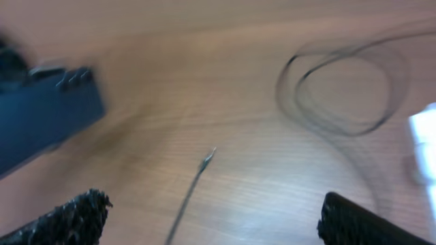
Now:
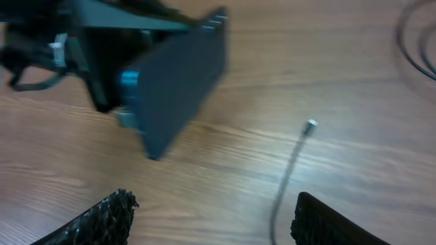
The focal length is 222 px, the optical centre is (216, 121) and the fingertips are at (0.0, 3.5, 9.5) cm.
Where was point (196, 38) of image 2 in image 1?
[39, 93]
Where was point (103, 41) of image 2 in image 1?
out of view
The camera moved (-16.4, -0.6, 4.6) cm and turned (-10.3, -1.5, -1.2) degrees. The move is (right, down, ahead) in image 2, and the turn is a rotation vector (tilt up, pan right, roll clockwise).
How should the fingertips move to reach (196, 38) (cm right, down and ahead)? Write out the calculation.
Match in image 1: (39, 93)
Lens distortion: small
With the camera's turn undone = (39, 93) rotated by (10.3, 1.5, 1.2) degrees = (42, 48)
Parallax in x = 42 - 196 = -154 px
Pixels from centre = 42 - 216 = -174 px
Depth = (focal length * move right - pixels from centre * move ahead) / parallax = (222 * (-16.4) - (-174) * 4.6) / (-154) = (-3640.8 - (-800.4)) / (-154) = -2840.4 / (-154) = 18.4 cm
Right of the camera = (x - centre x) * depth / focal length = (196 - 216) * 18.4 / 222 = -1.7 cm
Down from the camera = (y - centre y) * depth / focal length = (38 - 121) * 18.4 / 222 = -6.9 cm
From the fingertips = (right, down, depth) - fingertips = (-1.7, -6.9, 18.4) - (0.0, 3.5, 9.5) = (-1.7, -10.4, 8.9) cm
Between the fingers? no
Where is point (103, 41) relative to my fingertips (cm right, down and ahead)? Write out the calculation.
Match in image 1: out of view, so can't triangulate
Depth by eye ≈ 18.4 cm
Right of the camera ≈ -9.4 cm
Down from the camera ≈ -6.8 cm
From the fingertips = (right, down, depth) - fingertips = (-9.4, -6.8, 18.4) - (0.0, 3.5, 9.5) = (-9.4, -10.3, 8.9) cm
Between the fingers? no
